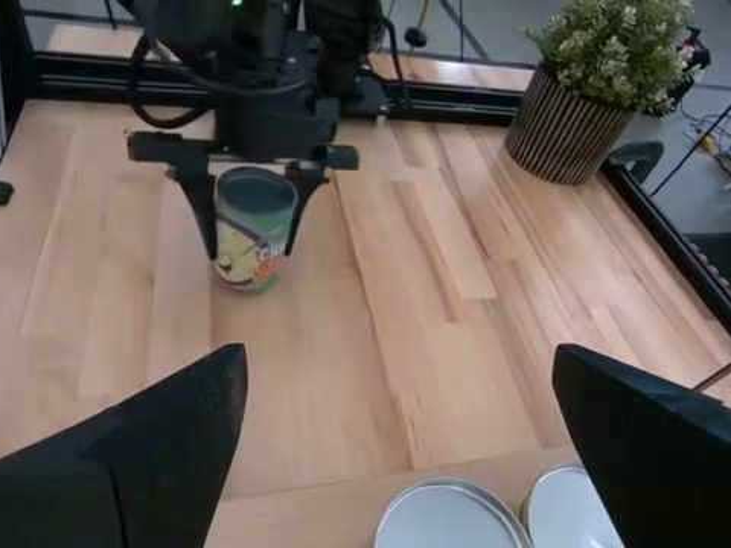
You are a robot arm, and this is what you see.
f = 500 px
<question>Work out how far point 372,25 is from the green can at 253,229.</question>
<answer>~33.6 cm</answer>
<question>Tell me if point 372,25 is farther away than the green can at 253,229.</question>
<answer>Yep</answer>
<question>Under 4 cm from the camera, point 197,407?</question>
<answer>Nope</answer>
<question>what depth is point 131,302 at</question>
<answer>~40.4 cm</answer>
